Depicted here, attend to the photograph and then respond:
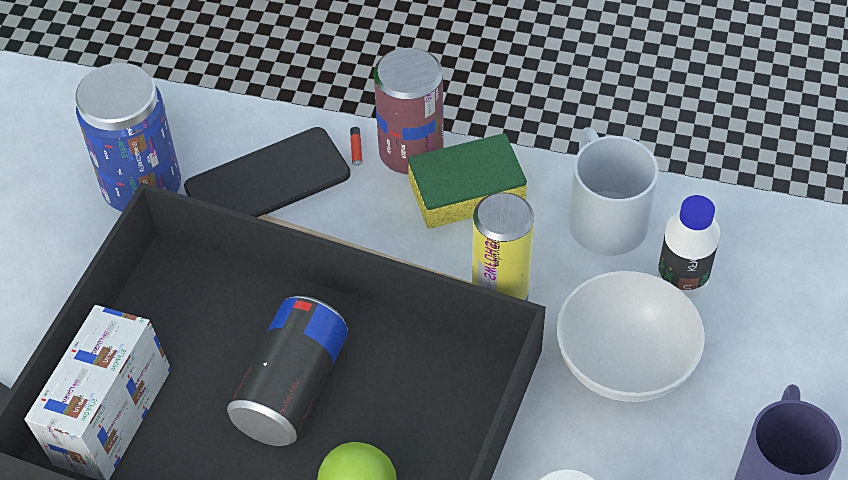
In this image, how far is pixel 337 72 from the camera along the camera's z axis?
2.399m

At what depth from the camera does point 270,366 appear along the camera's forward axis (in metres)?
1.242

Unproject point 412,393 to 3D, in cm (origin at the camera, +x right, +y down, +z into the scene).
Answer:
(-1.0, 13.8, 129.9)

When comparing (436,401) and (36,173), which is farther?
(36,173)

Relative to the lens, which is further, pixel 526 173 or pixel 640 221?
pixel 526 173

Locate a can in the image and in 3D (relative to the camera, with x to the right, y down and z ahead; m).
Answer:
(503, 244), at (0.068, 0.004, 1.240)

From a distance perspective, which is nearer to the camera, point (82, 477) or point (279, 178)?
point (82, 477)

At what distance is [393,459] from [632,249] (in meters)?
0.320

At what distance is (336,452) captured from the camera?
3.938ft

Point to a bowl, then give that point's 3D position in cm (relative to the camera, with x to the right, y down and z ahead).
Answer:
[630,335], at (19.1, 8.8, 133.0)

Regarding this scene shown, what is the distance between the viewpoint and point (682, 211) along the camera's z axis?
4.203 ft

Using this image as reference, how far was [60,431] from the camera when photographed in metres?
1.191

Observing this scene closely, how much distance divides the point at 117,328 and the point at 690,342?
1.667 feet

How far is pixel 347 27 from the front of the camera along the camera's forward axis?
8.070 ft

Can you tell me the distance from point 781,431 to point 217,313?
523 millimetres

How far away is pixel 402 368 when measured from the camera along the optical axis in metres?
1.315

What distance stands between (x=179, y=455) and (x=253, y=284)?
18.8cm

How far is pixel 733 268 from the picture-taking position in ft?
4.517

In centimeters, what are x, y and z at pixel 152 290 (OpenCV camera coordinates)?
(-25.8, 4.8, 137.0)
